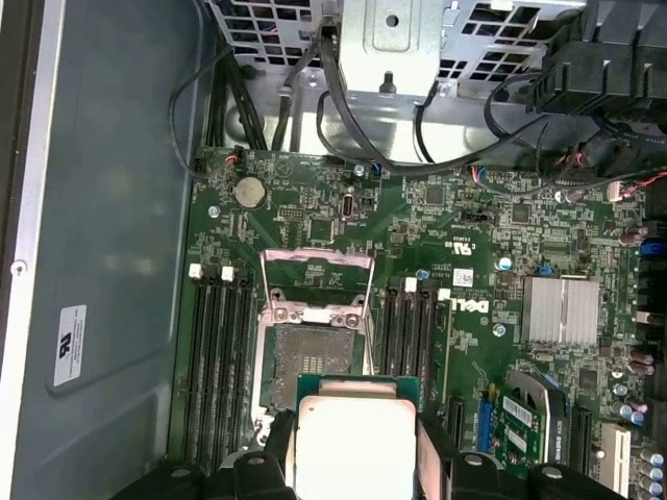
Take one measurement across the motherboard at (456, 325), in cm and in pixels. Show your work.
True span ≈ 30.2 cm
Edges: (180, 308), (634, 337)
Span in the image = √((634 - 180)² + (337 - 308)²) = 455 px
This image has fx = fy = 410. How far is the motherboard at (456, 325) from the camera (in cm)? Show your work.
Distance = focal length · true span / span in the image = 410 · 30.2 / 455 = 27.2 cm
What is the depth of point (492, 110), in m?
0.29
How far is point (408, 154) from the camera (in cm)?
29.2
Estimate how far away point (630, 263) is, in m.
0.27
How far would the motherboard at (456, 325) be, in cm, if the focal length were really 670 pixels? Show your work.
Distance = focal length · true span / span in the image = 670 · 30.2 / 455 = 44.5 cm
